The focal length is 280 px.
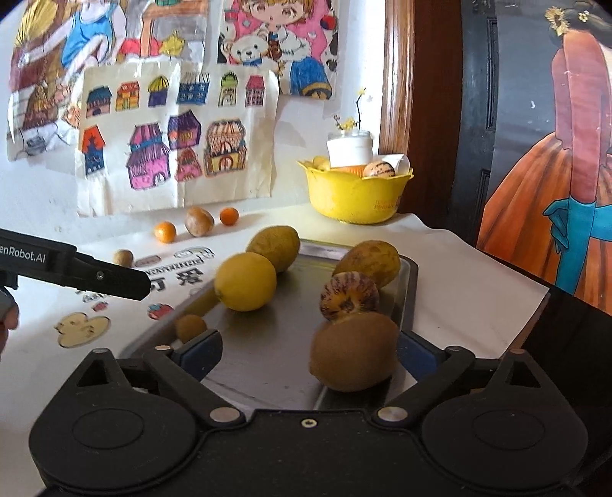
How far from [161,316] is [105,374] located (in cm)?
20.7

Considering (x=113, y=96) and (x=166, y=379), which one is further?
(x=113, y=96)

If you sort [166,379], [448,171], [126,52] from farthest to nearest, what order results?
[448,171]
[126,52]
[166,379]

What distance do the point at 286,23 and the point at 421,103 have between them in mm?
327

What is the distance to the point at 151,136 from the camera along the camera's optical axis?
39.3cm

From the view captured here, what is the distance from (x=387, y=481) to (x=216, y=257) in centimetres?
36.8

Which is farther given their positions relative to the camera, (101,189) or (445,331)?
(101,189)

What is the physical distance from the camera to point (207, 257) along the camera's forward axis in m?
0.377

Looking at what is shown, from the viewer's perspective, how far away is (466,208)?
66.9 centimetres

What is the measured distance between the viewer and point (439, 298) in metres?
0.305

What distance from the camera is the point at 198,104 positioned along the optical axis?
0.413 m

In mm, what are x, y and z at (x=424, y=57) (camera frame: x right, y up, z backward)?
(245, 439, -458)

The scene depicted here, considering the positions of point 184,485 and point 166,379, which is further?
point 166,379

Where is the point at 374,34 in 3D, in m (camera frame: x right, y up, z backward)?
(0.149, 0.519, -0.483)

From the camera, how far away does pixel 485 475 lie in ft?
0.108

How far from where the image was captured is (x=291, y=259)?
331 mm

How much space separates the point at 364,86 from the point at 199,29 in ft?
1.247

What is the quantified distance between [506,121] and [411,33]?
0.996 ft

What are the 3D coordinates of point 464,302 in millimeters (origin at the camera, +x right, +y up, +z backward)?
(183, -46, -300)

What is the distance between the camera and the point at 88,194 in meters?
0.363

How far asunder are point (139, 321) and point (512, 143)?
2.559 feet

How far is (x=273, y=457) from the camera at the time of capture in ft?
0.144

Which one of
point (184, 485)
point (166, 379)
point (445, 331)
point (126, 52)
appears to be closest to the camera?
point (184, 485)
